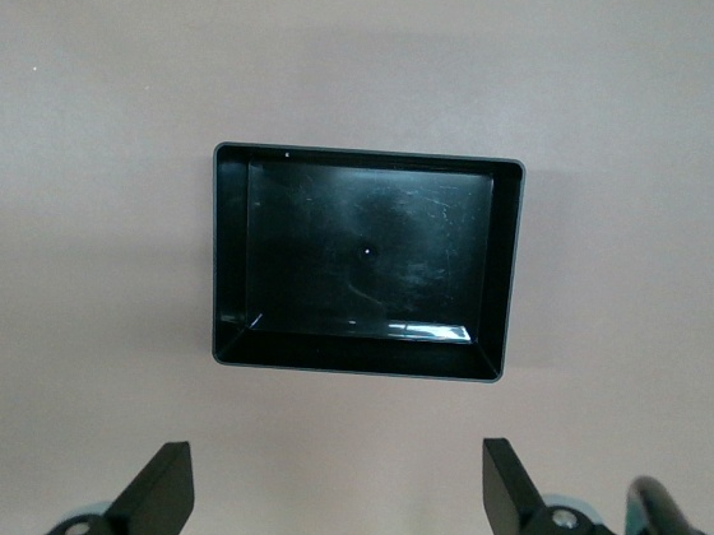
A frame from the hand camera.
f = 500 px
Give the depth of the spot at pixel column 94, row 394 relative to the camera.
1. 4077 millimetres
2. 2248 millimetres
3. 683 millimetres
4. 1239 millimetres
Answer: 3
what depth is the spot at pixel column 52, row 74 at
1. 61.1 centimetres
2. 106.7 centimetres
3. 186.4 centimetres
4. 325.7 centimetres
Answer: 1
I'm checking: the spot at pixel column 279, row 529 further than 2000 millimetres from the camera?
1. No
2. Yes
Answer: 1
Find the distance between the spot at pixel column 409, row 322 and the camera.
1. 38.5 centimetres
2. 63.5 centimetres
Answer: 2
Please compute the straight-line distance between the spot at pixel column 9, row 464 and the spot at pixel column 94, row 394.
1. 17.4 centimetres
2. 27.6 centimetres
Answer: 1
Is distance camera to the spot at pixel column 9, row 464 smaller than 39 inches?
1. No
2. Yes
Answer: 2
